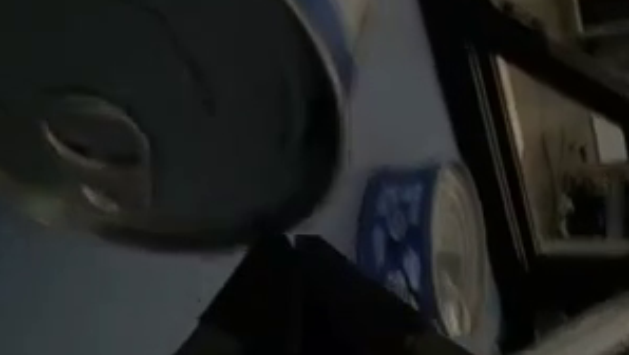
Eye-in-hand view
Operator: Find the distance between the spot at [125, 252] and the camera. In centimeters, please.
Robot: Maybe 17.6 cm.
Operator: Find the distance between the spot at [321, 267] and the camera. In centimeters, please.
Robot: Roughly 9.1 cm.
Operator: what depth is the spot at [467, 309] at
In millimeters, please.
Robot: It's 327 mm away.
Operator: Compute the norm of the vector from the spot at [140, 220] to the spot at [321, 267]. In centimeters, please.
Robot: Looks like 5.2 cm.
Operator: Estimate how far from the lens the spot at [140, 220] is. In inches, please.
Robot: Maybe 5.1 in.
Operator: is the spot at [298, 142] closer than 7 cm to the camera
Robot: No
